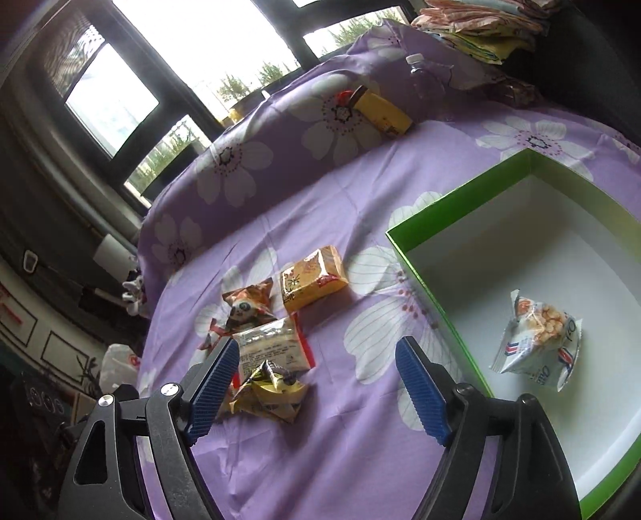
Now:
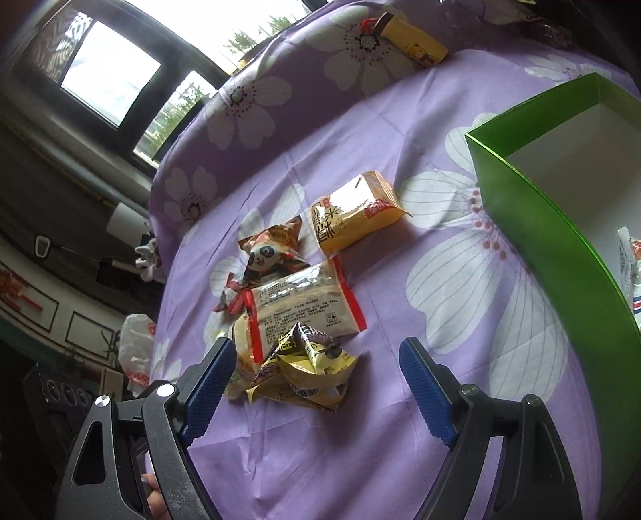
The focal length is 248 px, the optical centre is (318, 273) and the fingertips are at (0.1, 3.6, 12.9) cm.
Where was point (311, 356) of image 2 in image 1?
[274, 381]
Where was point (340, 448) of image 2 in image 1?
[296, 450]
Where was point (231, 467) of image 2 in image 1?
[211, 472]
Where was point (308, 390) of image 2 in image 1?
[271, 405]
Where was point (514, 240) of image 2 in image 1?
[425, 304]
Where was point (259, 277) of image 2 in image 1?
[238, 325]
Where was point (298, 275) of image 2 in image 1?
[267, 326]
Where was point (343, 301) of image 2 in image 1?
[299, 346]
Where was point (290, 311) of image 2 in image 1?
[260, 352]
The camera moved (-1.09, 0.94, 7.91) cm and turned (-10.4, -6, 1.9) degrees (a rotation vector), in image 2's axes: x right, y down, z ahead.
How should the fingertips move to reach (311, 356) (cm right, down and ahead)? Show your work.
Same point in image 1: (274, 381)
Lens distortion: too large to triangulate
Depth by eye ≈ 14.6 cm
Right of the camera ≈ -0.5 cm
Down from the camera ≈ 5.1 cm
Offset = (right, down, depth) - fingertips = (-0.5, 5.1, 14.6) - (0.1, 3.6, 12.9) = (-0.6, 1.5, 1.7) cm
Between the fingers? maybe
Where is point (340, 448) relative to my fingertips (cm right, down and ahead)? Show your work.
Same point in image 1: (296, 450)
Lens distortion: too large to triangulate
Depth by eye ≈ 14.3 cm
Right of the camera ≈ 1.6 cm
Down from the camera ≈ 12.4 cm
Offset = (right, down, depth) - fingertips = (1.6, 12.4, 14.3) - (0.1, 3.6, 12.9) = (1.5, 8.8, 1.4) cm
Between the fingers? no
